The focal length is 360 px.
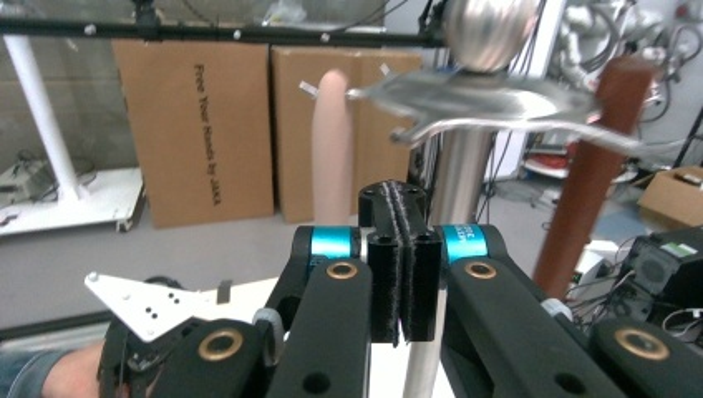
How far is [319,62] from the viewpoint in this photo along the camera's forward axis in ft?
5.499

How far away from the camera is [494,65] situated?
0.134 m

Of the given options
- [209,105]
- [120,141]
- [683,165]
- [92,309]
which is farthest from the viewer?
[683,165]

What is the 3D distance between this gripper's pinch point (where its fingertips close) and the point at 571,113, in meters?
0.072

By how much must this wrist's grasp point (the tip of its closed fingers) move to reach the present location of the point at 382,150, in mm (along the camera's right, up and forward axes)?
(161, 275, 1915)

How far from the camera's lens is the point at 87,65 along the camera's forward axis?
213.5 cm

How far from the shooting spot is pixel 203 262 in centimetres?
164.8

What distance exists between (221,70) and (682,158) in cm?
313.0

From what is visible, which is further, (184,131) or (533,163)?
(533,163)

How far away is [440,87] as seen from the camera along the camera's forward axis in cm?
13.5

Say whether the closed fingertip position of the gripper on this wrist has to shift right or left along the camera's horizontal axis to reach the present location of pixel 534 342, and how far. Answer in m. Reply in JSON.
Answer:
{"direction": "right", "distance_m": 0.018}

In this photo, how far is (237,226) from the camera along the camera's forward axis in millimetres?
1925

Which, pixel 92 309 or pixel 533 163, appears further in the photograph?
pixel 533 163

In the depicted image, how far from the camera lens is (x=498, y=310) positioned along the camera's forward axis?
0.060m

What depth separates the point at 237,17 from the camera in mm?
2178

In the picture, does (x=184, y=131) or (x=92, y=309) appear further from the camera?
(x=184, y=131)

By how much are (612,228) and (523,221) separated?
52.9cm

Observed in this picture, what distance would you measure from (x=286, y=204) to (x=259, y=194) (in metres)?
0.166

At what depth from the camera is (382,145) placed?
201.1cm

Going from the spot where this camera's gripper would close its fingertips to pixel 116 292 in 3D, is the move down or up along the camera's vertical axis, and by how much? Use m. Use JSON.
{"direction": "down", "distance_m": 0.070}

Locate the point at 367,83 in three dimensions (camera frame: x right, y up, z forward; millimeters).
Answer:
(77, 572, 1808)

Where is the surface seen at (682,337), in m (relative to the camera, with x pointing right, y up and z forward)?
(1.282, -0.542, 1.392)

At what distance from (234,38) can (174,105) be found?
2.590 feet

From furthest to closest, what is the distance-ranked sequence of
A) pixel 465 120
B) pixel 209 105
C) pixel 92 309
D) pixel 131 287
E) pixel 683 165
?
1. pixel 683 165
2. pixel 209 105
3. pixel 92 309
4. pixel 131 287
5. pixel 465 120

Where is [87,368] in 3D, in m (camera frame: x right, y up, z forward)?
(-0.244, -0.158, 0.329)

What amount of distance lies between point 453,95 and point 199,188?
74.79 inches

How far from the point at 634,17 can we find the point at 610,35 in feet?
0.996
